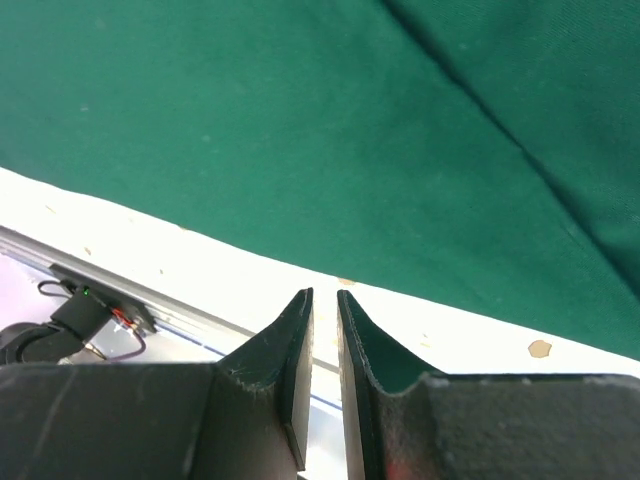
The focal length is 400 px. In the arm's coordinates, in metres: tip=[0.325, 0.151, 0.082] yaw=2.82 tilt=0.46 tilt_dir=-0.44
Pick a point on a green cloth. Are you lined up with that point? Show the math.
Green cloth: pixel (434, 150)
Where the gripper would land: (391, 183)
Gap right in the image ≈ 0.016 m
Gap up in the image ≈ 0.024 m
Image right, in the arm's axes = (cos(yaw), sin(yaw)) = (cos(2.82), sin(2.82)) = (-0.949, 0.316)
Image up, in the arm's axes = (-sin(yaw), cos(yaw)) = (-0.316, -0.949)
Move = gap right × image right + gap up × image up = 0.016 × (-0.949, 0.316) + 0.024 × (-0.316, -0.949) = (-0.023, -0.018) m
Goal = tip + move = (0.325, 0.151) + (-0.023, -0.018) = (0.302, 0.133) m
Length of the move = √((-0.023)² + (-0.018)²) = 0.029 m
Lined up (within 0.02 m)? 0.029 ≥ 0.02, so no
